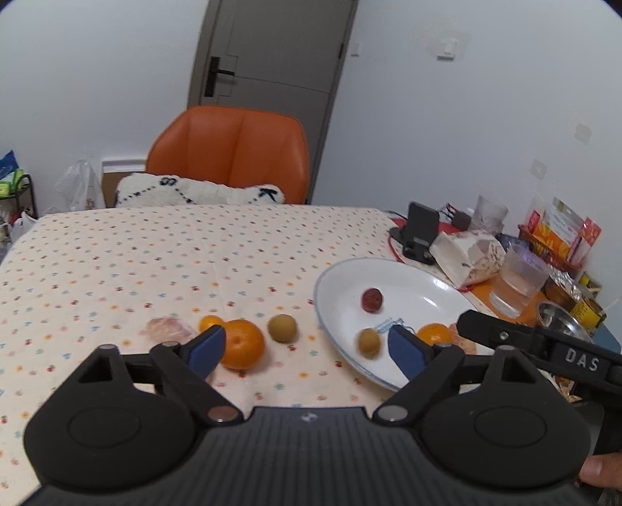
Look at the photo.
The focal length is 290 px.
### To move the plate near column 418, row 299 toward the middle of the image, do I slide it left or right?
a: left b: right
a

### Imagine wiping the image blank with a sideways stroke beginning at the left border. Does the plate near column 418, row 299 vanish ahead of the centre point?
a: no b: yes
a

